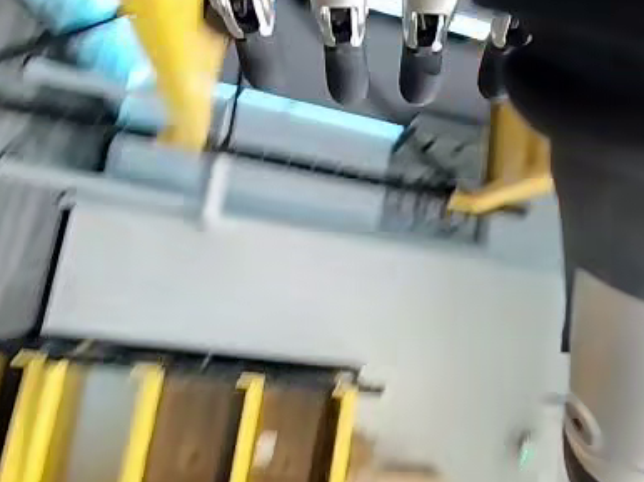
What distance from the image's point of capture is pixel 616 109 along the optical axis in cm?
6.7

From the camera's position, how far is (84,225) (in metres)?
2.261

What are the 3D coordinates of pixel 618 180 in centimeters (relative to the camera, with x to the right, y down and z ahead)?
(5.0, -1.0, 7.9)

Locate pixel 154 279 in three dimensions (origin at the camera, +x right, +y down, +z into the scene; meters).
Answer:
(-0.678, 0.154, 2.268)

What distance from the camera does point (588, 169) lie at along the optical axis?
0.283ft

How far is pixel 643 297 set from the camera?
0.348 feet

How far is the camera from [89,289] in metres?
2.233

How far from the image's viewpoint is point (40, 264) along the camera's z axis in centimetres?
219.9

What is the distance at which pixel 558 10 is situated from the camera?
0.203ft

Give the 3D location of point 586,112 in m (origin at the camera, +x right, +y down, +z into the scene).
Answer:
(0.040, -0.020, 0.071)

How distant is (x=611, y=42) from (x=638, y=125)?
0.013 metres

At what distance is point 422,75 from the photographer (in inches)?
8.44

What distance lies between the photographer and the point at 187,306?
89.42 inches
